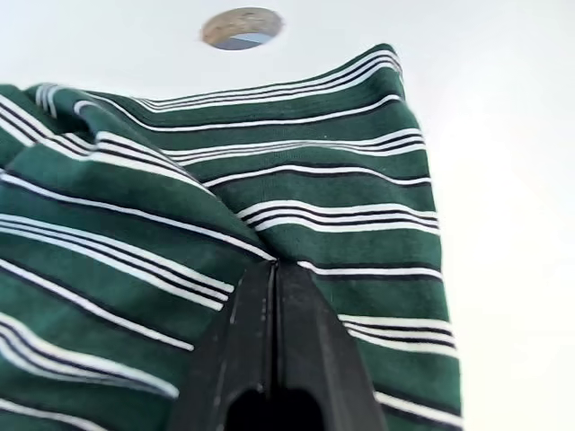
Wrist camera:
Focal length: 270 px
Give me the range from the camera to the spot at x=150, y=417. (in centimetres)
Roughly 8.6 cm from the viewpoint.
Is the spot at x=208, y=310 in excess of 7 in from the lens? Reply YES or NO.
NO
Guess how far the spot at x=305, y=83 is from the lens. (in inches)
Roughly 5.5 in from the viewpoint.
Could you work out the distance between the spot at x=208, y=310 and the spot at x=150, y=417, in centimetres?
Around 3.7 cm.
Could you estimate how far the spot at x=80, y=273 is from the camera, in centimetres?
I'd say 10.1 cm.
